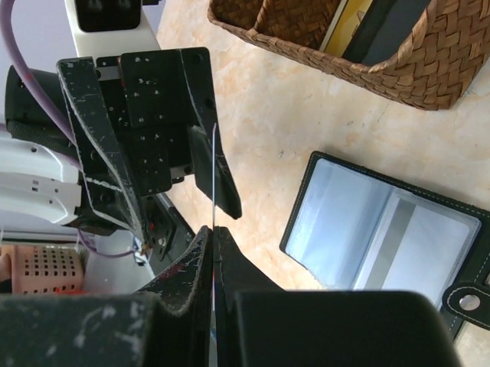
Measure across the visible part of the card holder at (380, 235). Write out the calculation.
Real size ≈ 15.5 cm
Edge pixels: (292, 210), (486, 279)
Size in the image = √((486 - 292)² + (279 - 210)²) = 206 px
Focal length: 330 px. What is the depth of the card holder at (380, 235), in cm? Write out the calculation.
Depth = focal length × real size / size in the image = 330 × 15.5 / 206 = 24.8 cm
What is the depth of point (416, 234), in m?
0.224
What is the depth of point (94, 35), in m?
0.221
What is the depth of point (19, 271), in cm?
84.4
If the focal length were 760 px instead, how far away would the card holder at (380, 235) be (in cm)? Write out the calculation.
Depth = focal length × real size / size in the image = 760 × 15.5 / 206 = 57.2 cm
